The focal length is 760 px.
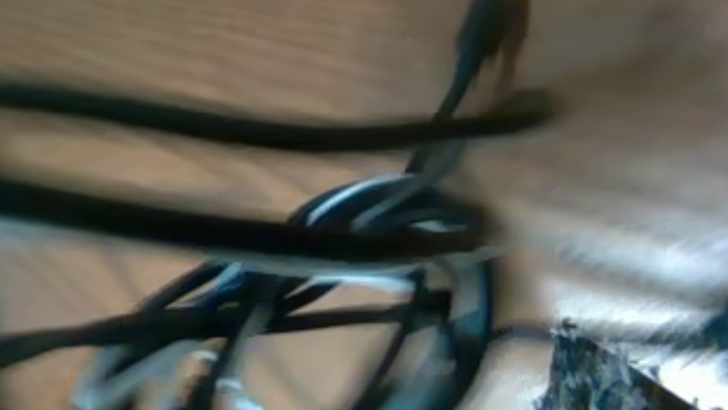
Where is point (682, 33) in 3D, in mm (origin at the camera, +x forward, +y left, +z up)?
(157, -61, 34)

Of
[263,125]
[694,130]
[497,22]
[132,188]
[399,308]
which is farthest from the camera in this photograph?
[132,188]

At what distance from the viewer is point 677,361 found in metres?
0.17

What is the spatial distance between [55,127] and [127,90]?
0.06 metres

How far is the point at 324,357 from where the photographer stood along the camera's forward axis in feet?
0.78

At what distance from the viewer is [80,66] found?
0.990ft

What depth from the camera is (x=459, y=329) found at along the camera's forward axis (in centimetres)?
19.5

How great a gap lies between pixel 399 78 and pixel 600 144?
0.06 m

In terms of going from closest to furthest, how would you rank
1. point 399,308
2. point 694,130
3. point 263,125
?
point 694,130, point 399,308, point 263,125

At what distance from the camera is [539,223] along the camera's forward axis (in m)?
0.18

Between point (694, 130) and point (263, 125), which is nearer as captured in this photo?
point (694, 130)

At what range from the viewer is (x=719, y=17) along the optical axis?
15.3cm

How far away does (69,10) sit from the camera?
0.30 m

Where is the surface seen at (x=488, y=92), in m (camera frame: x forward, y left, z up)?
(0.186, -0.029, 0.027)

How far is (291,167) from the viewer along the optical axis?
233 millimetres

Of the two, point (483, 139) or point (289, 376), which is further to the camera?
point (289, 376)

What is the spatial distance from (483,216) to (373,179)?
3.2cm

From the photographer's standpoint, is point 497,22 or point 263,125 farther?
point 263,125

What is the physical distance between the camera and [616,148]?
169 mm

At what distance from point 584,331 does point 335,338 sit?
0.253ft

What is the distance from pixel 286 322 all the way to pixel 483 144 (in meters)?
0.09

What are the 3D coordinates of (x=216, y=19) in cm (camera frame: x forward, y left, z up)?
(24.3, 4.9, 6.1)
